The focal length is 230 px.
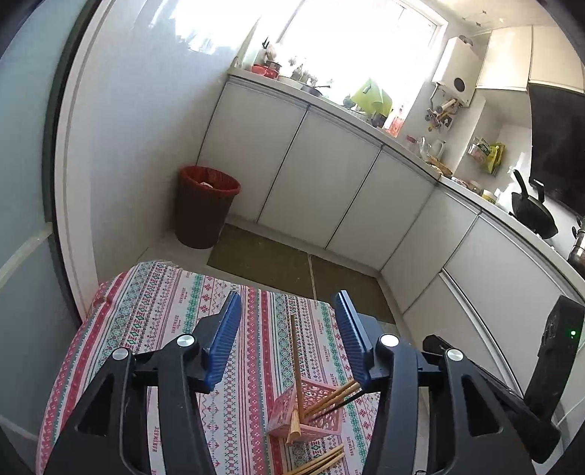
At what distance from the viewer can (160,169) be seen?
25.96 inches

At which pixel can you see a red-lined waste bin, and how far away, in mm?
(205, 205), 846 mm

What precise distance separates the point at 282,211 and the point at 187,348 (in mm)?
1116

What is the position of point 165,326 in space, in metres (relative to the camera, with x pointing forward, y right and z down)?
(0.340, -0.225, 0.156)

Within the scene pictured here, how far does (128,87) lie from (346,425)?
0.774 m

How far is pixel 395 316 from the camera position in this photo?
1105 millimetres

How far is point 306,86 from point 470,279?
131.1 centimetres

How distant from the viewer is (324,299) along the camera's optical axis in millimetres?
1040

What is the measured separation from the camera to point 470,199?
805mm

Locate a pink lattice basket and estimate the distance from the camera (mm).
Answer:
(312, 411), 257 mm

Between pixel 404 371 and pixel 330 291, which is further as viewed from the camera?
pixel 330 291

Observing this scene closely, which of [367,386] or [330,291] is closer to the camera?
[367,386]

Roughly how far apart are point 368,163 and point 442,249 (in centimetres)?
55.2

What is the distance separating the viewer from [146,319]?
330mm

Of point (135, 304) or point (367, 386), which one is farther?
point (135, 304)

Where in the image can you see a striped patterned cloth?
(151, 314)

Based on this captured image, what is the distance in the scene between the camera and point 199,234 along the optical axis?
926mm

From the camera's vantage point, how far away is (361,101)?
1.174 metres

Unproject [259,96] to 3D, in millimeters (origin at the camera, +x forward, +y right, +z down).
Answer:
(887, -147, -635)

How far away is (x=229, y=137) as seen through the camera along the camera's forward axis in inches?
38.56
